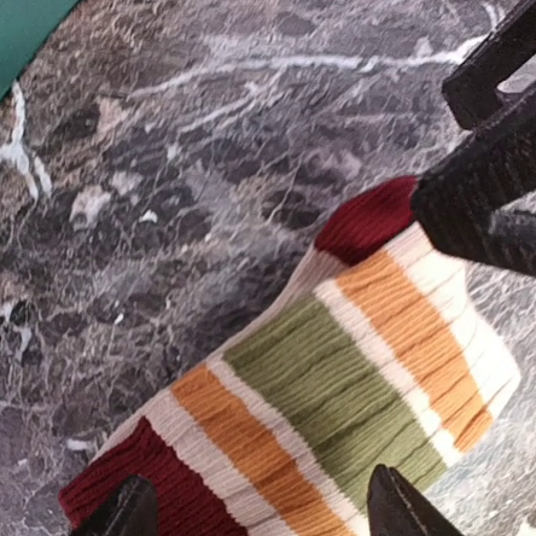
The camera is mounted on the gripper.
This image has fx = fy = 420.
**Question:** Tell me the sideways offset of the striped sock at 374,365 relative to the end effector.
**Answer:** 3.1 centimeters to the right

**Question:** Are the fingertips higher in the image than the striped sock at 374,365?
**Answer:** No

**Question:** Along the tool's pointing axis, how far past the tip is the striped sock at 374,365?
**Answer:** Roughly 2.7 centimeters

